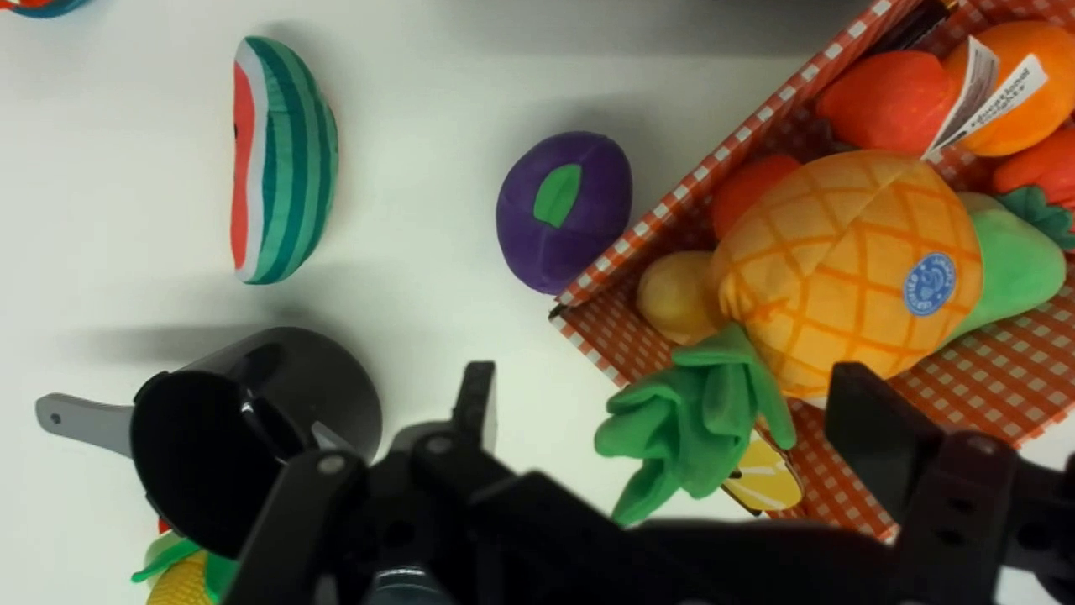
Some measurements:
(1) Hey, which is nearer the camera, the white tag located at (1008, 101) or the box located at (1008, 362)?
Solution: The white tag
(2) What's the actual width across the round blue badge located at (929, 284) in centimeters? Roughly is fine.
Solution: 2cm
